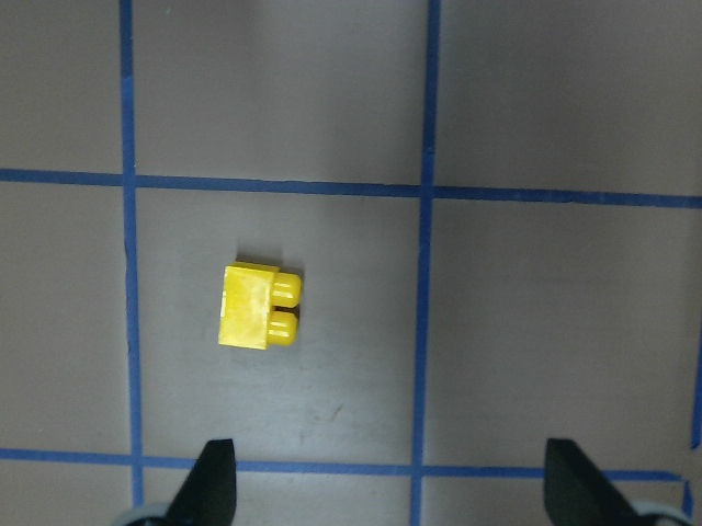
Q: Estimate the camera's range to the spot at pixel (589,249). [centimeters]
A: 41.9 cm
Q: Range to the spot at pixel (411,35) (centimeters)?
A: 39.9 cm
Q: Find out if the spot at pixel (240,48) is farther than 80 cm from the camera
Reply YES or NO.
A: NO
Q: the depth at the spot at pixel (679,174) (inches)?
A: 16.3 in
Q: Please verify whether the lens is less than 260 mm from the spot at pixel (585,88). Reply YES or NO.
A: NO
